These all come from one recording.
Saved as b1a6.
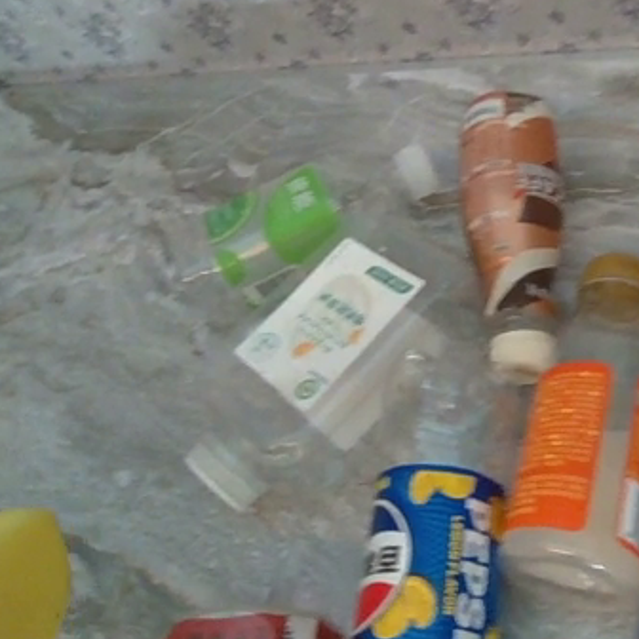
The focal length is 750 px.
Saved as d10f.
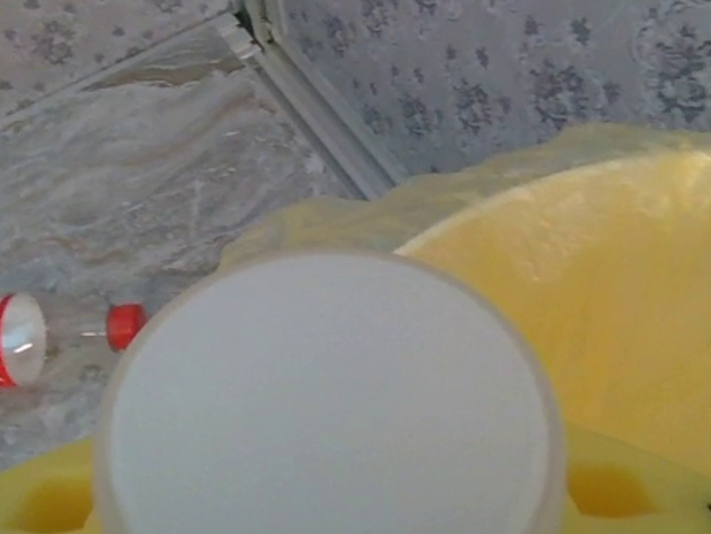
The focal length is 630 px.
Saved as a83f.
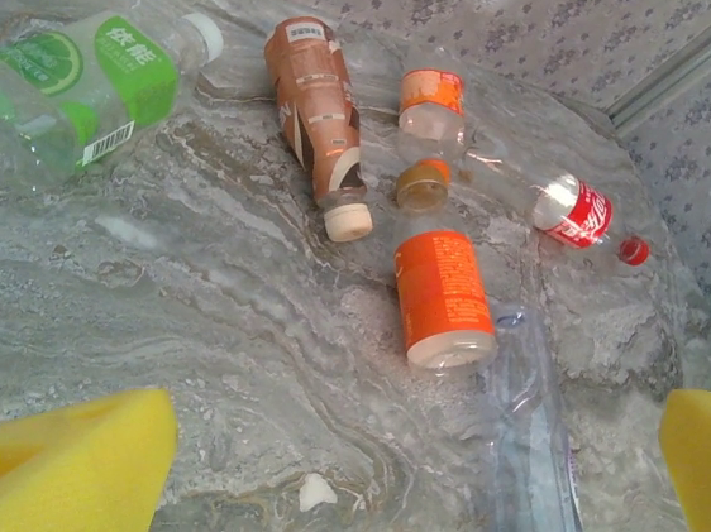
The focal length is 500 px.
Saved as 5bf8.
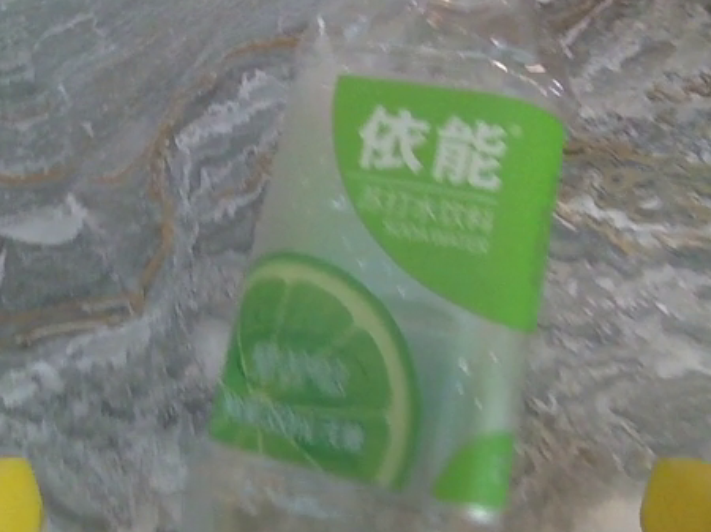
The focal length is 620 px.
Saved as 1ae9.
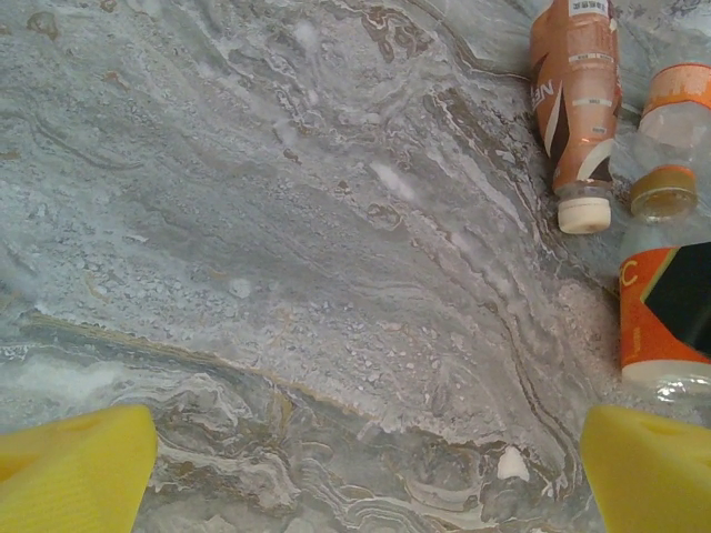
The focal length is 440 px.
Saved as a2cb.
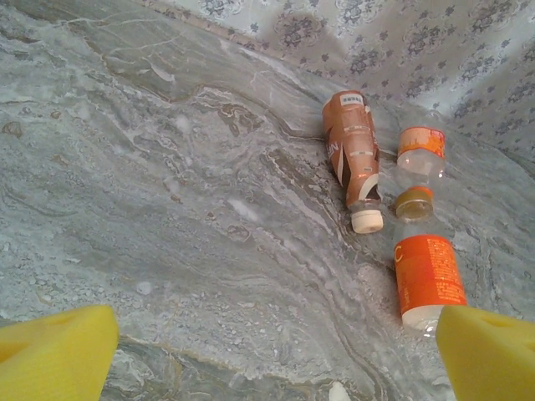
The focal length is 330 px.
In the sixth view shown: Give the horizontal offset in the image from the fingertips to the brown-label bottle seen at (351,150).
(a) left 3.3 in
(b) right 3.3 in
b

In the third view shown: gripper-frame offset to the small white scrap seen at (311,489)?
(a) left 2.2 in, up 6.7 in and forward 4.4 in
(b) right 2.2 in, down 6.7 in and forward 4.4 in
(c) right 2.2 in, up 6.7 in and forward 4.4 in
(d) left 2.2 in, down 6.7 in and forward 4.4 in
d

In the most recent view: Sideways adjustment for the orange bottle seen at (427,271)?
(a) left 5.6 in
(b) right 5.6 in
b

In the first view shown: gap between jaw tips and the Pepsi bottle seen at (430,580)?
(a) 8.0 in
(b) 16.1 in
a

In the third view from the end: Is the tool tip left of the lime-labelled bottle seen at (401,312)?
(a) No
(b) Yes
b

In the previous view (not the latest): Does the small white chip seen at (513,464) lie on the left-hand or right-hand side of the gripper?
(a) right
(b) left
a

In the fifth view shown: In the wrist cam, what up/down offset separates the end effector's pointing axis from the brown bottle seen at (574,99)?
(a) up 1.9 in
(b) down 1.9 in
a

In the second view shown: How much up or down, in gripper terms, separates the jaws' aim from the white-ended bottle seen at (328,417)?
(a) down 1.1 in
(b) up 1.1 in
b

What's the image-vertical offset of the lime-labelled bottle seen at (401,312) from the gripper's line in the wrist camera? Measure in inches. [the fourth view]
up 0.7 in

